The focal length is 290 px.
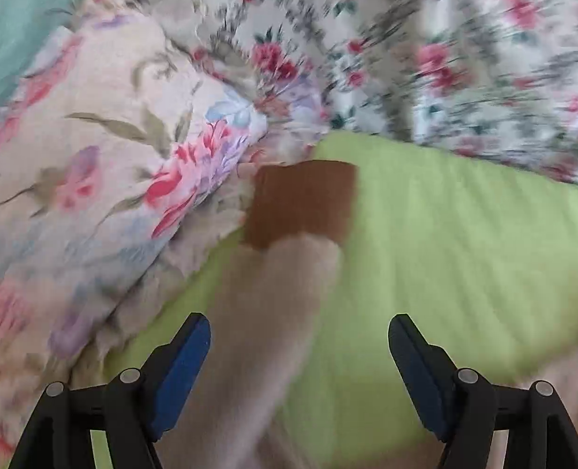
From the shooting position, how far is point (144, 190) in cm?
16.4

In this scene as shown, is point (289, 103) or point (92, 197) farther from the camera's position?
point (289, 103)

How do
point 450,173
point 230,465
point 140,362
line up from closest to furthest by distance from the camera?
point 230,465 < point 140,362 < point 450,173

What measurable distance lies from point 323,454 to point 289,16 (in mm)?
315

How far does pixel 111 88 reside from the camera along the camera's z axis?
0.150 meters

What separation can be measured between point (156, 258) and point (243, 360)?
99mm

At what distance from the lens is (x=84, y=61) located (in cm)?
14.5

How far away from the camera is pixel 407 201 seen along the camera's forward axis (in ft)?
0.672

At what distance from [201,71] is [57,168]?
5.11 inches

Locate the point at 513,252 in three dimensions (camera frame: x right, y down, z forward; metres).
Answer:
(0.174, 0.013, 0.176)

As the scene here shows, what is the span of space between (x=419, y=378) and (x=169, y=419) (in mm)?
75

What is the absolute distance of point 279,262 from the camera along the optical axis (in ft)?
0.534

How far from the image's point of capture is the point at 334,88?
237mm

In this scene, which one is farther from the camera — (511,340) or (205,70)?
(205,70)

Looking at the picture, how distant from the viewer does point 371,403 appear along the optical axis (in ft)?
0.467

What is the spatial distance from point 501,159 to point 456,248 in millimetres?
132

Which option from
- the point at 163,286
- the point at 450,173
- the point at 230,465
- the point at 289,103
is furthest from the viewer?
the point at 289,103

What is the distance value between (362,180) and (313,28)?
136 millimetres

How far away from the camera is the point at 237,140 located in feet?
0.694

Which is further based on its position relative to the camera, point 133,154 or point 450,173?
point 450,173

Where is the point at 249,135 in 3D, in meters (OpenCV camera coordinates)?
(-0.032, -0.079, 0.221)

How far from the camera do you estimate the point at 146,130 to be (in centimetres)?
16.2

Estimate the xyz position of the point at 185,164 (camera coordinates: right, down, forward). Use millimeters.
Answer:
(-68, -46, 179)
